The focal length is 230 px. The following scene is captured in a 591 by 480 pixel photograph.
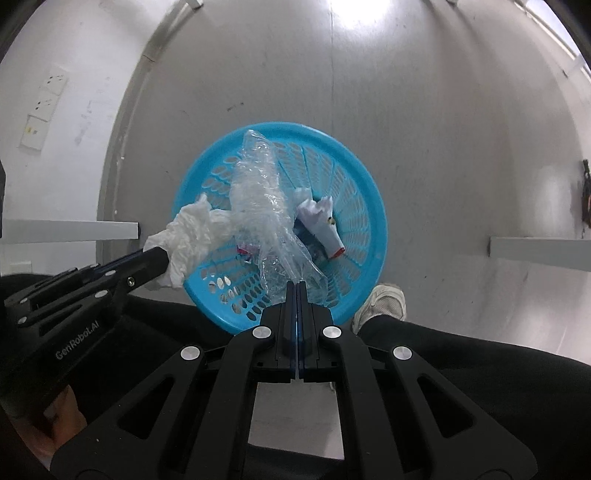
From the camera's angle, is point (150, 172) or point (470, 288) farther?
point (150, 172)

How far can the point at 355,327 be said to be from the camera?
452 millimetres

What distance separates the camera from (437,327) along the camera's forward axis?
0.442 metres

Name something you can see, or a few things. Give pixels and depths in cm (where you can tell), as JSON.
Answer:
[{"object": "round blue slotted basket", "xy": [355, 174], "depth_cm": 24.0}, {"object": "clear crinkled plastic wrap", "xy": [262, 199]}, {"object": "crumpled white tissue", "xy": [188, 236], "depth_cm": 15.0}]

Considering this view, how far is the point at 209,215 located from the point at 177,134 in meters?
0.563

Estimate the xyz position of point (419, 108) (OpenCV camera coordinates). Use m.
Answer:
(0.321, -0.325, 0.448)

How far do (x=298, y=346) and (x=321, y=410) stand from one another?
0.599m

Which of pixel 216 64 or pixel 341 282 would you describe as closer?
pixel 341 282

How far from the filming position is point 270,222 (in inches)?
6.14

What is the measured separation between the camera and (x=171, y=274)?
0.440 feet

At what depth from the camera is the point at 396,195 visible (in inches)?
18.27

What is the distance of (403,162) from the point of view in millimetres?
461

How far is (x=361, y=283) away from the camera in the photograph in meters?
0.243

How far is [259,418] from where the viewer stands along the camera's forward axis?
1.671 feet

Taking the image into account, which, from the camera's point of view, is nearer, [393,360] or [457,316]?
[393,360]

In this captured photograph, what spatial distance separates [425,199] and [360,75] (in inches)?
14.45

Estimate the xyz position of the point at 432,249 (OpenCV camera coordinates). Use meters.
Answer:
(0.316, 0.032, 0.449)

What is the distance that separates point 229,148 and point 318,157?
0.119 meters
